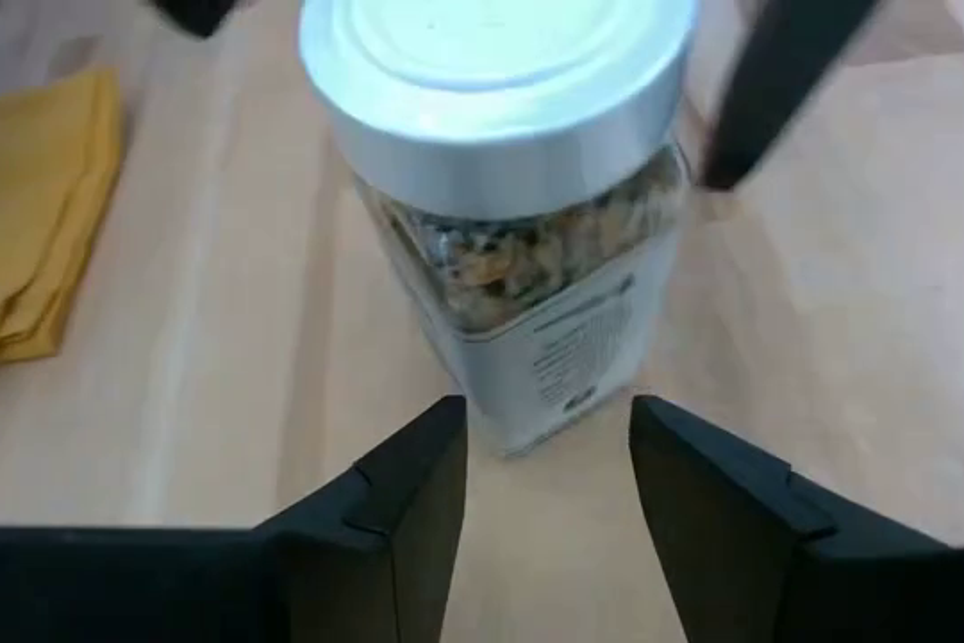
Query: Left or right of the claw is the folded yellow cloth at x=13, y=213? Tell me briefly.
Result: Going by the photo, left.
Query: how far do I still have to push forward to be even with the folded yellow cloth at x=13, y=213
Give it in cm. Tell me briefly.
Result: Roughly 10.1 centimeters.
